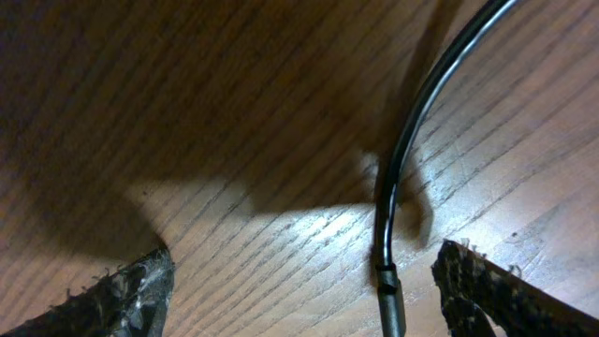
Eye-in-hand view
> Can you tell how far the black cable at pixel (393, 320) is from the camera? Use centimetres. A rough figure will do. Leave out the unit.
10
